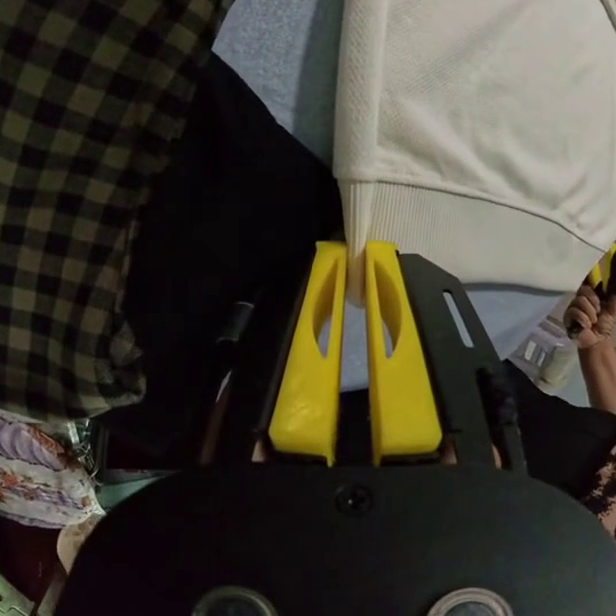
* **depth of pixel column 249, row 232:** 156 millimeters
* **pixel column 296, row 133 camera range:** 153 millimeters
* **pixel column 143, row 98 or pixel column 212, row 306 farther away:** Pixel column 212, row 306
